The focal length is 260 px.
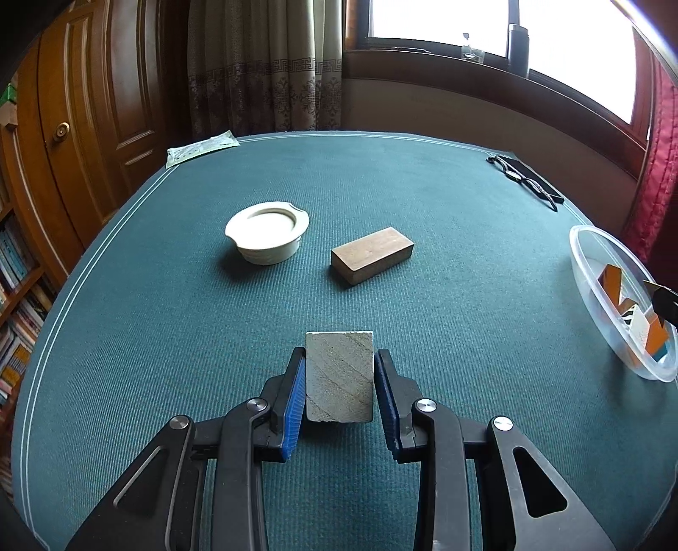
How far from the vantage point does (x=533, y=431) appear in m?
0.105

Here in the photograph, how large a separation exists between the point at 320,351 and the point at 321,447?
5.0cm

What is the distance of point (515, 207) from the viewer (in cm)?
28.4

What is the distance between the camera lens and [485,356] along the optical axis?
14.2 centimetres

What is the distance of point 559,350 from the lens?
140 millimetres

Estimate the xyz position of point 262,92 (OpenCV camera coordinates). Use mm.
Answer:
(-267, -677, 692)

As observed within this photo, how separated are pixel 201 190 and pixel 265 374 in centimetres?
26.5

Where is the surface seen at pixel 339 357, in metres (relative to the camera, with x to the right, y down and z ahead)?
(0.000, 0.029, 0.108)

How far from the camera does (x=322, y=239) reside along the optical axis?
0.707 ft

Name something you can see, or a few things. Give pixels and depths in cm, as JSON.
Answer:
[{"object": "pale grey-white block", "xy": [339, 377], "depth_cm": 10.6}, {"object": "brown wooden block", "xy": [372, 253], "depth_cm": 18.3}, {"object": "white round lid-like dish", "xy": [266, 231], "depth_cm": 18.8}, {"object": "paper packet", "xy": [201, 146], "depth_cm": 40.4}]

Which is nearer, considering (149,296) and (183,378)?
(183,378)

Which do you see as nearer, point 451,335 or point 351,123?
point 451,335

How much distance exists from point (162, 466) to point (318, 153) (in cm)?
40.5

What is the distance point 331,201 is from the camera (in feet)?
0.849

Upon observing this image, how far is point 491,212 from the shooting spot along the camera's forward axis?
10.37 inches

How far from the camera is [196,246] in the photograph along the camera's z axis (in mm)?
209

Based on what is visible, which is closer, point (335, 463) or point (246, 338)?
point (335, 463)

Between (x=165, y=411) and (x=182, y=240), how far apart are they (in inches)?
6.36
